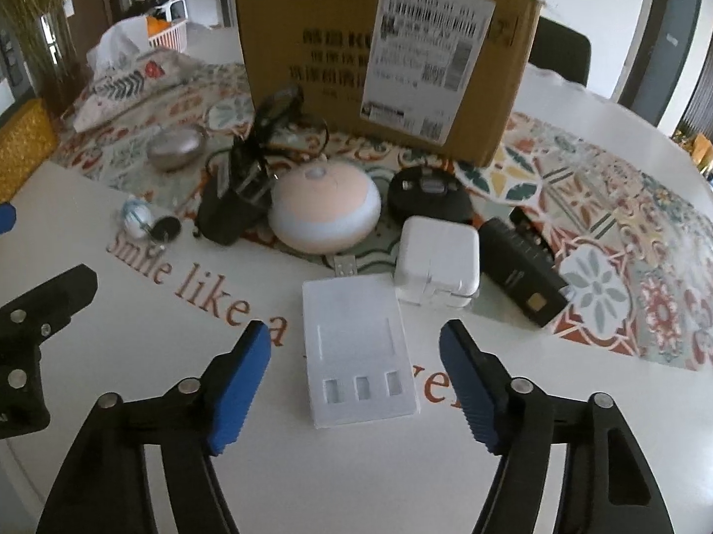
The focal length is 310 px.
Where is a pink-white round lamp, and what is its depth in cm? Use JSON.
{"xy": [323, 208], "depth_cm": 17.0}
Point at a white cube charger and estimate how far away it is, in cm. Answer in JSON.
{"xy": [437, 262], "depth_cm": 15.1}
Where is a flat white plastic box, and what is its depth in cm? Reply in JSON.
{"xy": [358, 351], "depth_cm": 13.6}
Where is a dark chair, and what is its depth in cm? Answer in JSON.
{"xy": [563, 50], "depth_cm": 52.1}
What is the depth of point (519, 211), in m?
0.191
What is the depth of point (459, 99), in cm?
19.6
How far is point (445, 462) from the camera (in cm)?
11.7
